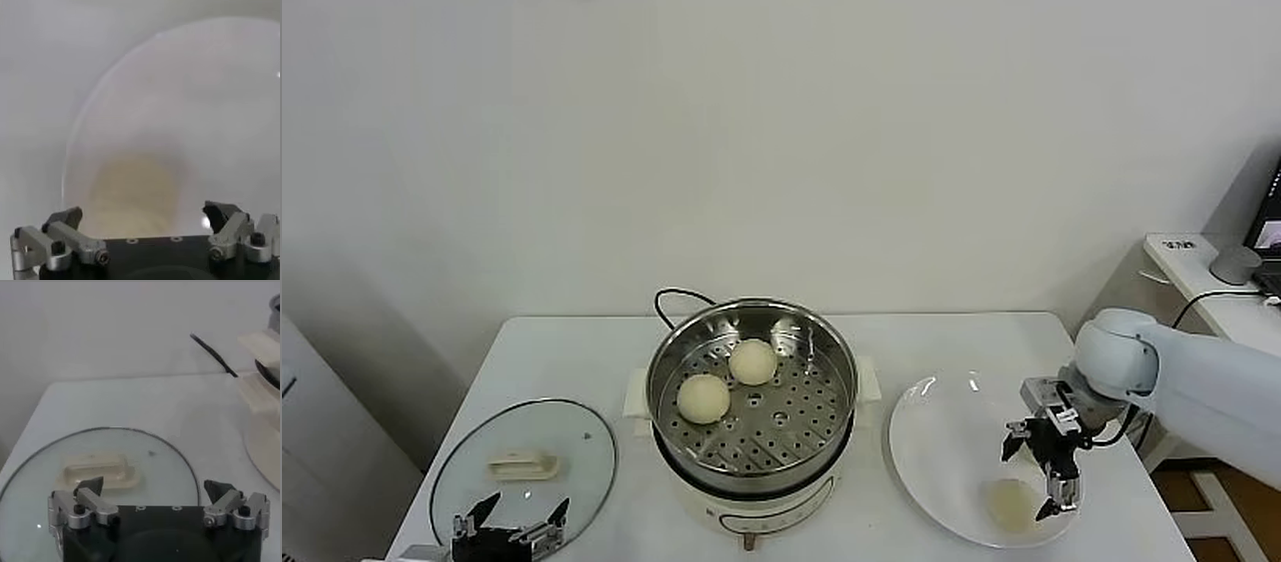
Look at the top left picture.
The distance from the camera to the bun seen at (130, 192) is 28.9 cm.
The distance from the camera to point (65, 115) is 29.4 cm.
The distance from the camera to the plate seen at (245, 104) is 29.6 cm.
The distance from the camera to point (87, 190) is 28.2 cm.
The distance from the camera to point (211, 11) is 31.0 cm.
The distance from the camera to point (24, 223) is 28.6 cm.
